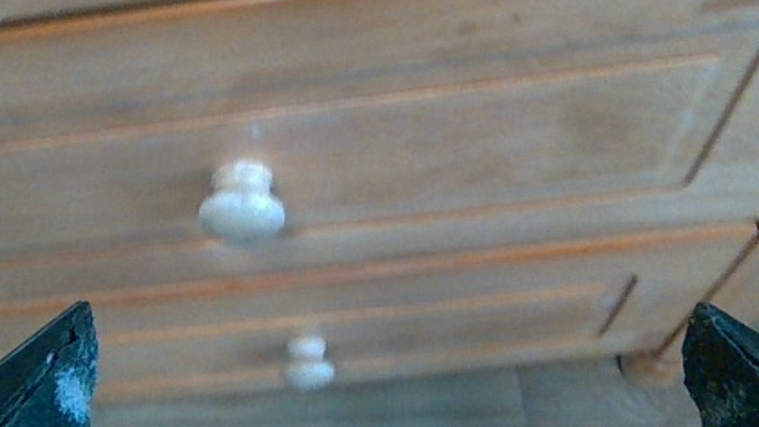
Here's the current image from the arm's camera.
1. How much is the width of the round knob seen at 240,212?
2.2 centimetres
